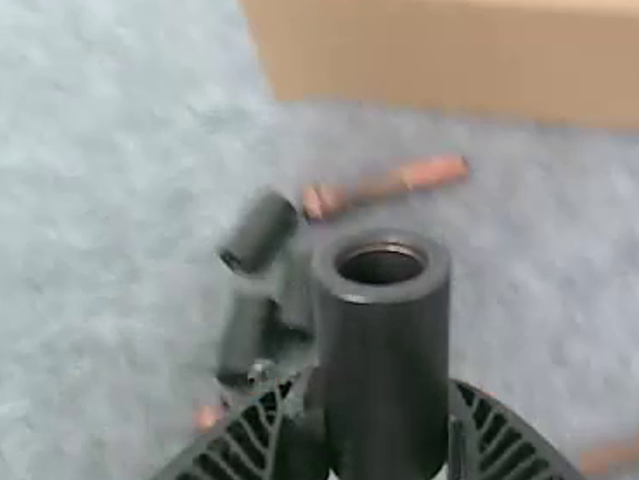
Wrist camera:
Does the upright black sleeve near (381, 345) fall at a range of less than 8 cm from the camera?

No.

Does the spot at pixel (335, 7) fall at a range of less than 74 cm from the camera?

Yes.

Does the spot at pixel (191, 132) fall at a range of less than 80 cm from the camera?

Yes.

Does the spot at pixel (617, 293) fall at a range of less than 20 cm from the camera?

No.

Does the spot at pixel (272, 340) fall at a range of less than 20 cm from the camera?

No.

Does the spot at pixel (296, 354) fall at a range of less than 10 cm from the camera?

No.

